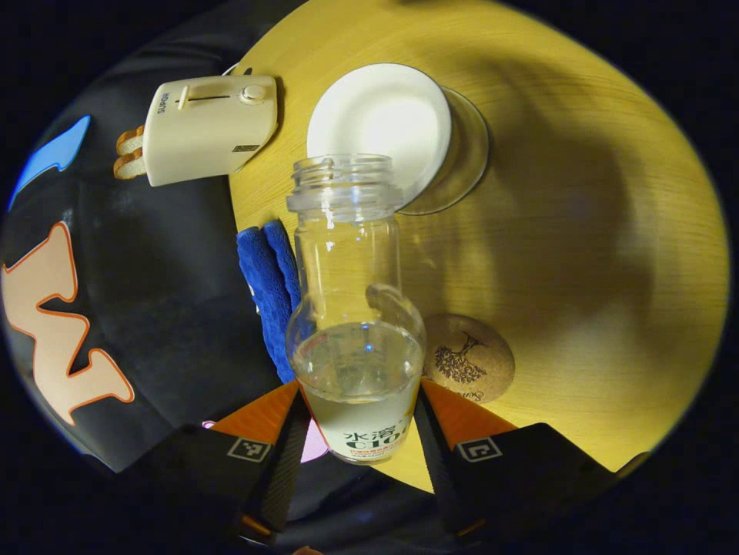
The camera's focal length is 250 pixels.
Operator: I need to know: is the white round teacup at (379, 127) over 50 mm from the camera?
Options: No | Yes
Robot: Yes
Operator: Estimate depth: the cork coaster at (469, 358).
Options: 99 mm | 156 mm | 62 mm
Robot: 156 mm
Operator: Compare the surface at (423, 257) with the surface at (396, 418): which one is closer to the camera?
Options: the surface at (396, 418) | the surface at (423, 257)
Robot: the surface at (396, 418)
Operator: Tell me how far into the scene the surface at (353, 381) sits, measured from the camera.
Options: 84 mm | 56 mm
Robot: 84 mm
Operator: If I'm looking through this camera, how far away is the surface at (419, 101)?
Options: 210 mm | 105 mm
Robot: 105 mm
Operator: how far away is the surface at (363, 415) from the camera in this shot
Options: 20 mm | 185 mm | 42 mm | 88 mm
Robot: 88 mm
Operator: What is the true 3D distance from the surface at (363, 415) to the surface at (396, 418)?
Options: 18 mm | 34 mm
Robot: 18 mm
